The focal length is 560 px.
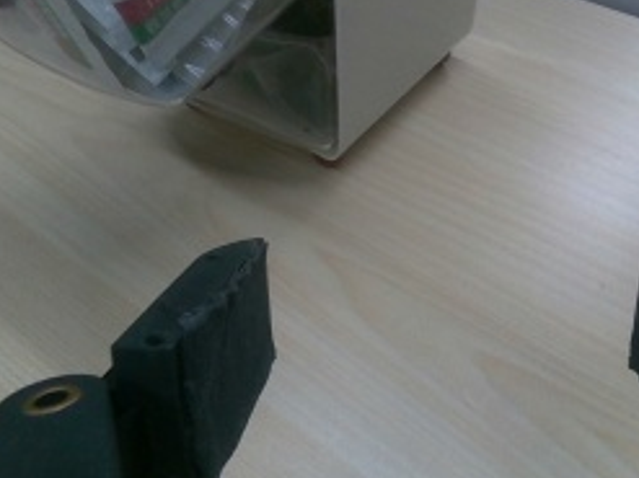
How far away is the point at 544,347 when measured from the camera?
218mm

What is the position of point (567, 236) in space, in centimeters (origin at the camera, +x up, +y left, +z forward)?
(0.1, -12.0, 25.7)

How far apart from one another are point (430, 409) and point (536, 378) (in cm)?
4.4

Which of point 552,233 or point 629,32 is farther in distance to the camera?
point 629,32

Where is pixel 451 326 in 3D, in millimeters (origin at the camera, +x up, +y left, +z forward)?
(-36, -55, 227)

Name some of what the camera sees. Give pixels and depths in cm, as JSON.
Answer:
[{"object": "box", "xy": [397, 3], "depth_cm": 25.4}]

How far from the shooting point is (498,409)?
0.663 ft

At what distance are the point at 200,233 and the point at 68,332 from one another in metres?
0.067

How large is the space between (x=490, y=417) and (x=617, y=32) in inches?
12.96

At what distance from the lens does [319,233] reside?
266mm

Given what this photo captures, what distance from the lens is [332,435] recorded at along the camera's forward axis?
0.659 ft

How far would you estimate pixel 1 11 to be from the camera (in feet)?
0.616

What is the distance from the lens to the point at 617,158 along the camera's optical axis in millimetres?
292

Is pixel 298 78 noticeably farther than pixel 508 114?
No

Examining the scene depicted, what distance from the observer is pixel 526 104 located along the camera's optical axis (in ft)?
1.079

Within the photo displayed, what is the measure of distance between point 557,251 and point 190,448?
220mm

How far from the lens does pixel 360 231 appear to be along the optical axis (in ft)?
0.870

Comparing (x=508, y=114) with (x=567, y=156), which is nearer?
(x=567, y=156)
